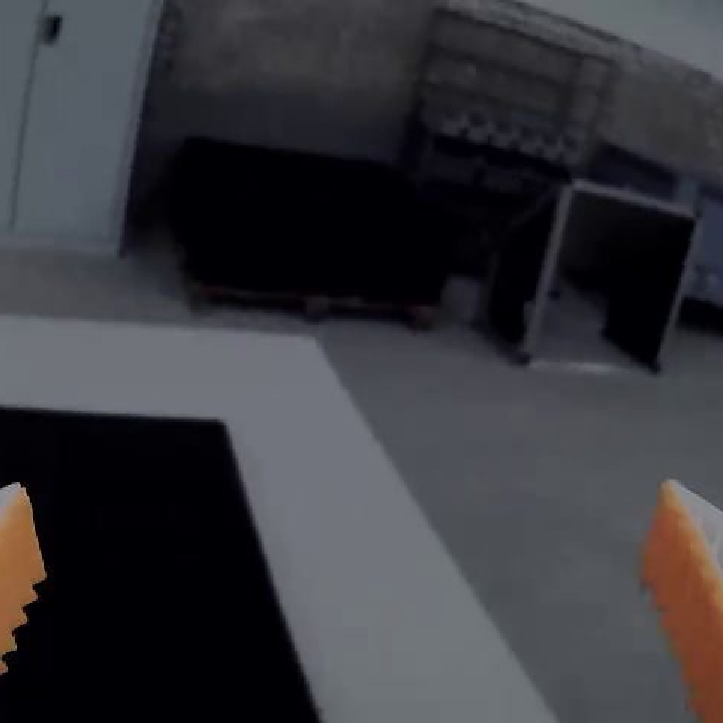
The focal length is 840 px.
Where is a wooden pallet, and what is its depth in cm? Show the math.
Position in the image: (314, 308)
Edges: (189, 295), (436, 320)
Apparent size = √((436 − 189)² + (320 − 295)²) = 248 px
Real size ≈ 98.5 cm
Distance from the camera = focal length × real size ÷ apparent size = 840 × 98.5 ÷ 248 = 333.6 cm
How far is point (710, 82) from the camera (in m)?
3.59
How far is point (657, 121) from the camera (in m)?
3.66
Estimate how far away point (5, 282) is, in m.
2.89
